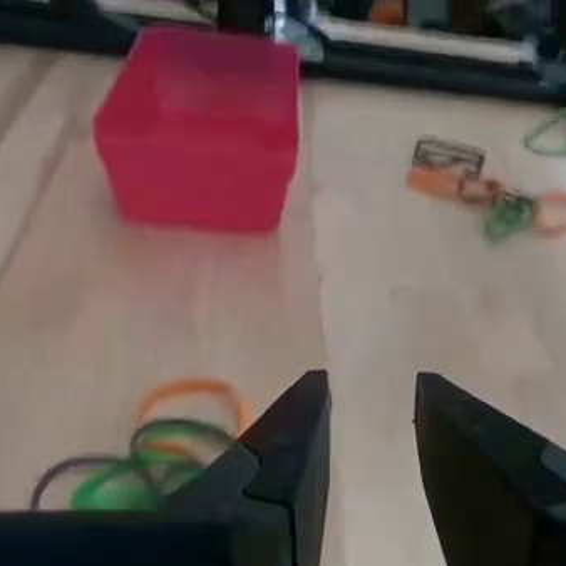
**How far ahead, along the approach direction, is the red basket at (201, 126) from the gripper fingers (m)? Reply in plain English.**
The gripper's remaining advance to be level with the red basket at (201, 126) is 0.398 m.

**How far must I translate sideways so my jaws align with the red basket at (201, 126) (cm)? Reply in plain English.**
The sideways correction needed to align the end effector with the red basket at (201, 126) is 11.6 cm left.

